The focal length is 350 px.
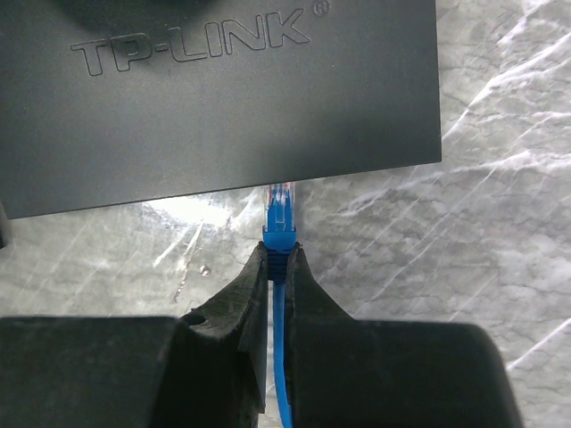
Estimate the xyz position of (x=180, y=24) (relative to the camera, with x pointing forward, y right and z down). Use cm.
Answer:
(11.0, -3.5, -6.0)

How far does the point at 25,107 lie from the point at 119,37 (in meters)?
0.041

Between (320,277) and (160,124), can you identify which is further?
(320,277)

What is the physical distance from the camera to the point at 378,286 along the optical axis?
158 millimetres

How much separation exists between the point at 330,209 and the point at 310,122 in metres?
0.045

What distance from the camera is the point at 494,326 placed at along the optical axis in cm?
16.2

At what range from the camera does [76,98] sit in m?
0.117

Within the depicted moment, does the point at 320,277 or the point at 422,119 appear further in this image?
the point at 320,277

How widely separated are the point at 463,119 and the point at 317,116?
0.066 metres

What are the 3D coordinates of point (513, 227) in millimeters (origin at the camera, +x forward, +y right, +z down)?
(151, 96, 7)

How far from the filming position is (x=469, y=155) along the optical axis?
0.471ft

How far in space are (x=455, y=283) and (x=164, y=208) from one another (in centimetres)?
13.3

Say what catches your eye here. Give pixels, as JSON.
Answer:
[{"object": "blue cable", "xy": [283, 384]}]

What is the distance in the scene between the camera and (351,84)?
11.3 centimetres

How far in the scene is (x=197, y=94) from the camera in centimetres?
11.5

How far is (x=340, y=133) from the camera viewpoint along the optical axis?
11.8cm

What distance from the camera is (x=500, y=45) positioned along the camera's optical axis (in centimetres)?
13.4

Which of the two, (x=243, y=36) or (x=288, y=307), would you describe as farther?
(x=243, y=36)
